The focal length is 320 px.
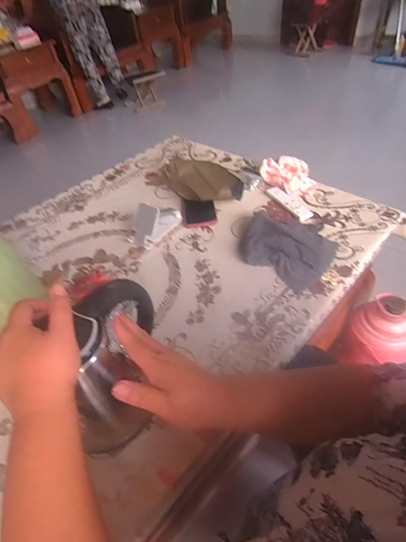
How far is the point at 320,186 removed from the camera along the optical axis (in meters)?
0.828

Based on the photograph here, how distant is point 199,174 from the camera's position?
81.7cm

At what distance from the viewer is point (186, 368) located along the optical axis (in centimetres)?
35.9

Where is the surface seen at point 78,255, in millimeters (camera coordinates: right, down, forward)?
(-289, -36, 742)

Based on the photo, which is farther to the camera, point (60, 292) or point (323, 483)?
point (60, 292)

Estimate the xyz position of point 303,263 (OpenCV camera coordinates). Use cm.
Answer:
(20.1, -1.4, 63.6)

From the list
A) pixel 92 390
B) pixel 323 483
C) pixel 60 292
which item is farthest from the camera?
pixel 92 390

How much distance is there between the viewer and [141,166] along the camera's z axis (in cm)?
102.5

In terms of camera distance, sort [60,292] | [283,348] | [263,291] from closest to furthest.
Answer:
[60,292] → [283,348] → [263,291]

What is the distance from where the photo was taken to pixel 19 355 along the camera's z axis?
0.988ft

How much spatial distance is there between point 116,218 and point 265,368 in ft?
1.788

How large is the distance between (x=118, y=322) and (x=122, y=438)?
0.174 m

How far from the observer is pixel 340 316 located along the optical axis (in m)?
0.807

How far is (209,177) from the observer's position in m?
0.800

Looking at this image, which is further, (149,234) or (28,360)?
(149,234)

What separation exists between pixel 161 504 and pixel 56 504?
20.5cm

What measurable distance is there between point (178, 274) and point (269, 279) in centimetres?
18.8

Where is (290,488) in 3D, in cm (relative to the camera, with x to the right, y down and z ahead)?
(8.4, 21.0, 30.8)

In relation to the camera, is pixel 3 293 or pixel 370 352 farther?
pixel 370 352

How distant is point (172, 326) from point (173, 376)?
0.788 feet

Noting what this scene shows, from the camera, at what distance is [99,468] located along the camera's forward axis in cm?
42.9

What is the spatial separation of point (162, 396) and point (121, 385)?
1.70 inches

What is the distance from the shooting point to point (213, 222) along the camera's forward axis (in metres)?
0.774
